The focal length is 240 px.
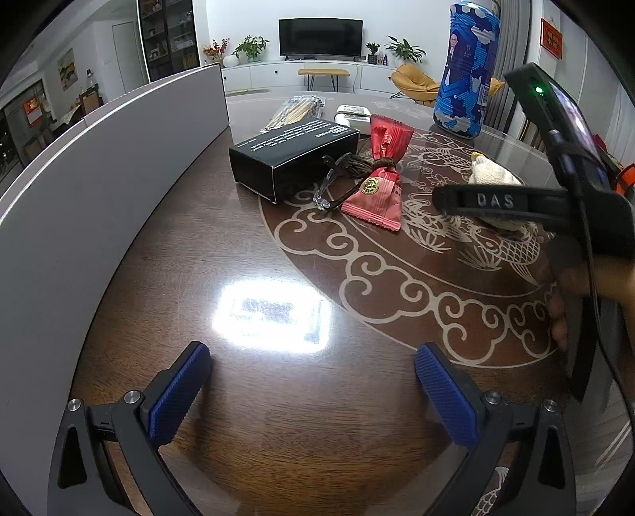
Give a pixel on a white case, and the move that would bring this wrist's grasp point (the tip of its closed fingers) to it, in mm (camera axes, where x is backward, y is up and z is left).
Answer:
(351, 115), offset (-126, 234, -51)

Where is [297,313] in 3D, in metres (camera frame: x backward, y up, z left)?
(-0.126, -0.020, 0.007)

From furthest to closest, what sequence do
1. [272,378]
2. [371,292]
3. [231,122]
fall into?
1. [231,122]
2. [371,292]
3. [272,378]

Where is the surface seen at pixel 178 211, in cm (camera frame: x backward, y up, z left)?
(-17.8, 5.3, 11.0)

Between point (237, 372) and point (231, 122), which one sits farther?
point (231, 122)

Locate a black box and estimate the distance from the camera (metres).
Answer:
(290, 159), 0.153 metres

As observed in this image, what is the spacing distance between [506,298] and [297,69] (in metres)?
2.81

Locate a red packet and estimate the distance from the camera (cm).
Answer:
[381,179], 15.5 cm

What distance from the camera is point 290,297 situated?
0.431ft

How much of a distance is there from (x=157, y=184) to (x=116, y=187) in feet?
0.17

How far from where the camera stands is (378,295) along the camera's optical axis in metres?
0.13

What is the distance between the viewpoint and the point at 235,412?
0.10 metres

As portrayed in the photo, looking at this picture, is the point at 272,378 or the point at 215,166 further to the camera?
the point at 215,166

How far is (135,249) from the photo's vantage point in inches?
6.09

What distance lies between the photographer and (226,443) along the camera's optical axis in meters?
0.09

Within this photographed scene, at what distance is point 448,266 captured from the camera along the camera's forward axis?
0.14 meters

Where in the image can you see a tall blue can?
(466,68)

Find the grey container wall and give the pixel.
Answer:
[99, 179]

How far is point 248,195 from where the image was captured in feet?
0.60

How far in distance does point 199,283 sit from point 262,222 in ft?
0.20

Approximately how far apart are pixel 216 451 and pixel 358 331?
0.09m

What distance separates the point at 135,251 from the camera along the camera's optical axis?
0.502ft

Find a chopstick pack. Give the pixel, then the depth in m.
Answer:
(298, 109), 0.274 m
